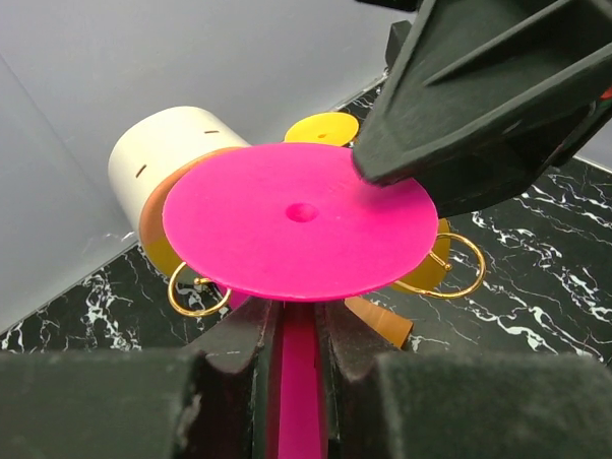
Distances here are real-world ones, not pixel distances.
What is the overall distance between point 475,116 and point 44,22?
0.652 meters

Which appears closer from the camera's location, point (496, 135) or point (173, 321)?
point (496, 135)

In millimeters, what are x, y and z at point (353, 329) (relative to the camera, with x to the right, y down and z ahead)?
(11, 22, 89)

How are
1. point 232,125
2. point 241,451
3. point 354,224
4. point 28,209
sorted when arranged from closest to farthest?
1. point 241,451
2. point 354,224
3. point 28,209
4. point 232,125

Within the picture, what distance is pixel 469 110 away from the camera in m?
0.107

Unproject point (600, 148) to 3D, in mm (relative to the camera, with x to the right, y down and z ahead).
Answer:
(550, -151, 735)

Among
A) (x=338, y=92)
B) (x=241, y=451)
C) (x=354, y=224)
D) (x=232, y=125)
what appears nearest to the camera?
(x=241, y=451)

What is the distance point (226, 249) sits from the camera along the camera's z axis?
0.094 m

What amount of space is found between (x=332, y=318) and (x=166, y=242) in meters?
0.502

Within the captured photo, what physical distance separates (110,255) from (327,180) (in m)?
0.769

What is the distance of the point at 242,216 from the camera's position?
10.5cm

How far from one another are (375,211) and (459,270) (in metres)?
0.582

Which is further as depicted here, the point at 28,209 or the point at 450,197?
the point at 28,209

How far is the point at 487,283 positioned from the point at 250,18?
0.623 m

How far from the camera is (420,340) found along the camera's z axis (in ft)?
1.902

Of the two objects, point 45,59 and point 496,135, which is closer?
point 496,135

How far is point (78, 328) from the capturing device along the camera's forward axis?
27.12 inches

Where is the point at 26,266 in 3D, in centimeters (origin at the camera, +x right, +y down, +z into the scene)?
(-49.8, 6.6, 70.1)

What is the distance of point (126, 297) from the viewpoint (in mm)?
715

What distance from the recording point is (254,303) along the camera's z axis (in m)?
0.107

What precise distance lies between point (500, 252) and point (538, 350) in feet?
0.548

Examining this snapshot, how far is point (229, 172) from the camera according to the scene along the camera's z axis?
0.396ft

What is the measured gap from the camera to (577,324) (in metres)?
0.558
